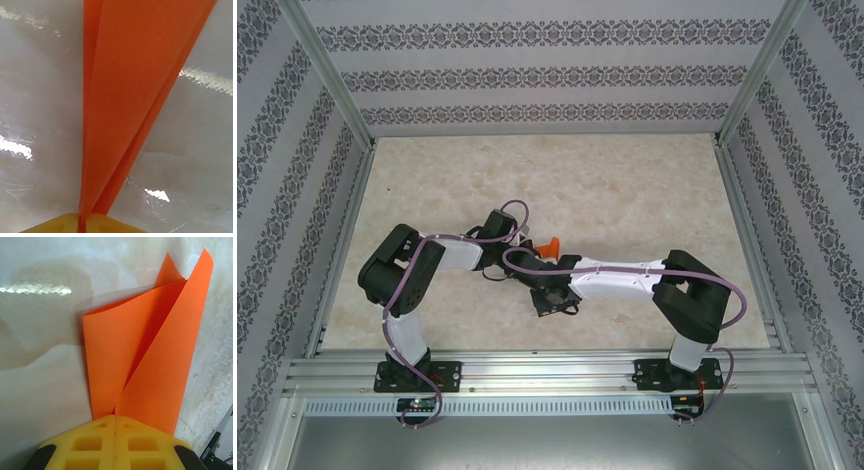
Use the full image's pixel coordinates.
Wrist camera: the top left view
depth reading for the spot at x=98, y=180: 10.0 cm.
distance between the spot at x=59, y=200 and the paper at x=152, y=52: 6.4 cm.
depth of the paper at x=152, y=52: 9.2 cm.
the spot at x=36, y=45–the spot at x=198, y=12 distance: 5.3 cm.
